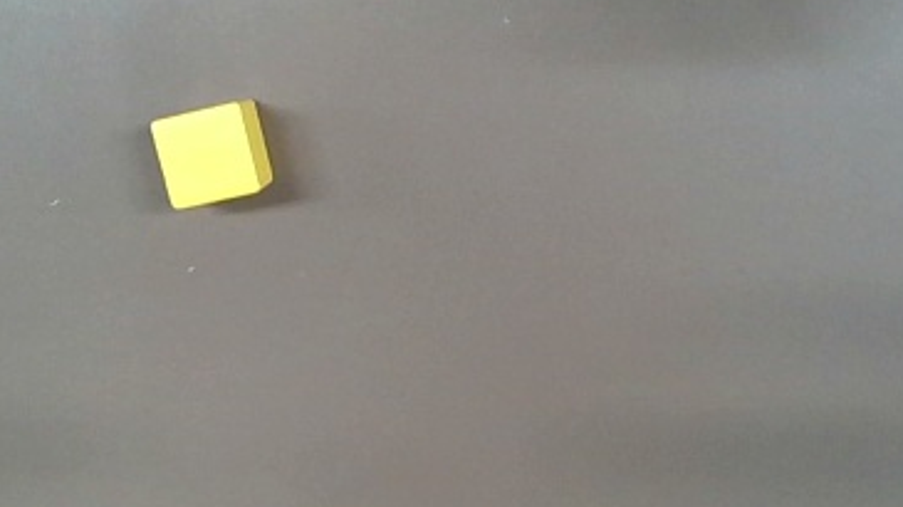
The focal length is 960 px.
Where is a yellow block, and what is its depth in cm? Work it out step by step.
Position in the image: (211, 152)
Edge pixels: (162, 166), (263, 143)
Size in the image = sqrt((263 - 162)**2 + (166 - 143)**2) = 104 px
Physical size ~ 5.6 cm
Depth = focal length * physical size / size in the image = 960 * 5.6 / 104 = 51.7 cm
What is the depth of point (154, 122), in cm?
55.8
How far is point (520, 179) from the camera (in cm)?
55.3
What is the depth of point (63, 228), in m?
0.57
